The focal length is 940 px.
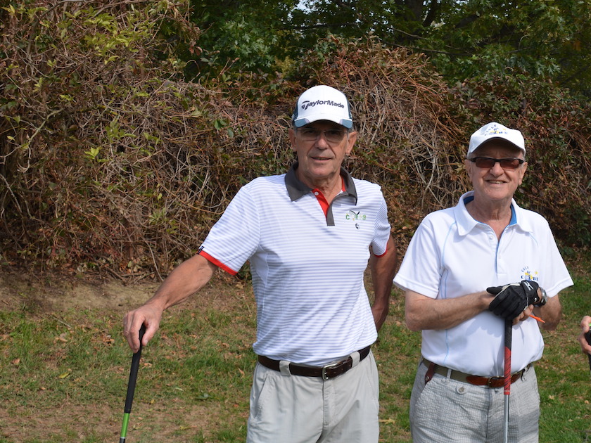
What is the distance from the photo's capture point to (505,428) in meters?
3.20

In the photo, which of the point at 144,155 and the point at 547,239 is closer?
the point at 547,239

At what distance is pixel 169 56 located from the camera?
30.8ft

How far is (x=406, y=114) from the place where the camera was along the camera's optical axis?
1050 centimetres

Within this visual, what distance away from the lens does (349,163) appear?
10040mm

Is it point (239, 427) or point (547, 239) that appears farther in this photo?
point (239, 427)

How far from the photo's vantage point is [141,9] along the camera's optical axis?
337 inches

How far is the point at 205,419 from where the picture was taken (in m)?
7.21

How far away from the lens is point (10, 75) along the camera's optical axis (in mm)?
7758

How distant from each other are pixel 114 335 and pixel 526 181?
5.61 metres

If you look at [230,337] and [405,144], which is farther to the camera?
[405,144]

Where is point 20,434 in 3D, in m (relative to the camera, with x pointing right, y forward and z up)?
(-1.91, 6.74, -1.49)

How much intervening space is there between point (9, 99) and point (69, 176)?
0.84 m

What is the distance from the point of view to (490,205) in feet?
11.2

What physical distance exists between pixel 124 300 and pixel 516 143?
6074 mm

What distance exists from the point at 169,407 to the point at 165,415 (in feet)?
0.43

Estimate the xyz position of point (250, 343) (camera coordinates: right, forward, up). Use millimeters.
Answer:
(-394, 8435, -1087)

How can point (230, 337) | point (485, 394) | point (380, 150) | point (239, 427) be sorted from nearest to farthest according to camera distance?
1. point (485, 394)
2. point (239, 427)
3. point (230, 337)
4. point (380, 150)

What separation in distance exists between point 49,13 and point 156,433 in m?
3.40

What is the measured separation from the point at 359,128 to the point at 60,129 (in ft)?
11.4

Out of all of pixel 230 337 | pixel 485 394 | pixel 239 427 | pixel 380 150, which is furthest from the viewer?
pixel 380 150

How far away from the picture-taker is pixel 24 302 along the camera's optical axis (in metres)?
8.48

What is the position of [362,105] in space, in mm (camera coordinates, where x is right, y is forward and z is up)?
(744, 10436, 1274)
